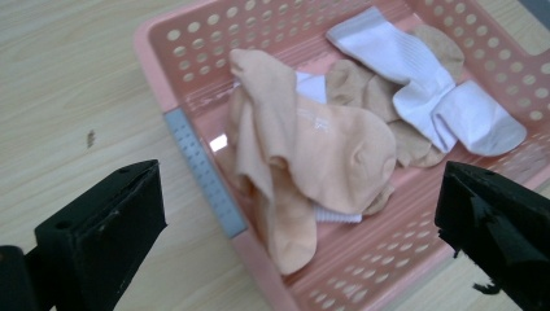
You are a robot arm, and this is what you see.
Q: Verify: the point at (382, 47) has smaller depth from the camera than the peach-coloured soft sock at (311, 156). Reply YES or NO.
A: NO.
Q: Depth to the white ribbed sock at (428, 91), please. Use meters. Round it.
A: It's 0.24 m away.
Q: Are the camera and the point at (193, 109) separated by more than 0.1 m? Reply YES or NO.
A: YES.
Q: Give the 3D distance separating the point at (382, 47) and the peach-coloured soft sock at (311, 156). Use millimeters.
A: Roughly 143 mm.
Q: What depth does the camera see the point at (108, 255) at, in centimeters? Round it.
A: Its depth is about 6 cm.
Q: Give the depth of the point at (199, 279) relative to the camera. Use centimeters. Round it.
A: Roughly 21 cm from the viewpoint.
